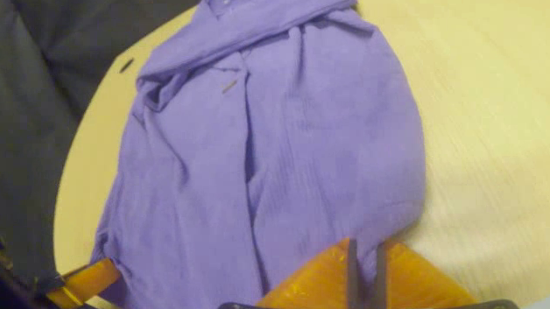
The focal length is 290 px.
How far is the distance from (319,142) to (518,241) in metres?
0.16

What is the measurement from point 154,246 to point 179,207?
57 mm

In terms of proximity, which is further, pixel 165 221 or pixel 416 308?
pixel 165 221

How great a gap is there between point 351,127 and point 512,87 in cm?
14.0

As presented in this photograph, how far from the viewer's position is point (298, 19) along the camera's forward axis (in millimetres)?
295

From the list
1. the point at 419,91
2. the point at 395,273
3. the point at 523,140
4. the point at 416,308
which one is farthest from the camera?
the point at 419,91

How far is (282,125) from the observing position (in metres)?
0.23

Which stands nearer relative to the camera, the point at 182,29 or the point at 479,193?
the point at 479,193

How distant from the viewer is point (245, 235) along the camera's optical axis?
199mm

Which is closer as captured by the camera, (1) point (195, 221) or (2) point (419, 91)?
(2) point (419, 91)

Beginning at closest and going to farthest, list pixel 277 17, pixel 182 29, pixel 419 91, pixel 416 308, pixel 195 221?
pixel 416 308
pixel 419 91
pixel 195 221
pixel 277 17
pixel 182 29

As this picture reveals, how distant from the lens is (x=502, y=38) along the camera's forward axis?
0.18 metres

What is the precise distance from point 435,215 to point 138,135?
1.136ft

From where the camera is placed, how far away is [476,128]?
0.16 m

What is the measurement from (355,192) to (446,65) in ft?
0.50

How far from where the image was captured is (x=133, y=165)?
0.32m

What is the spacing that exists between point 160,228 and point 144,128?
0.16m

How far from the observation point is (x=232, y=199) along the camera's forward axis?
0.727 ft

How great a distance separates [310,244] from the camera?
0.577ft

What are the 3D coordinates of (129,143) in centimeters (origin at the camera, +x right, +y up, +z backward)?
(-20.0, 0.7, -34.4)

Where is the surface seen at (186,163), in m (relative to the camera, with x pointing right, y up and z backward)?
(-0.090, -0.012, -0.275)

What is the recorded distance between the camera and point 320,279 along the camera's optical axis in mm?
113

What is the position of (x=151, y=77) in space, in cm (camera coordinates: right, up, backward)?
(-18.7, 11.3, -36.6)
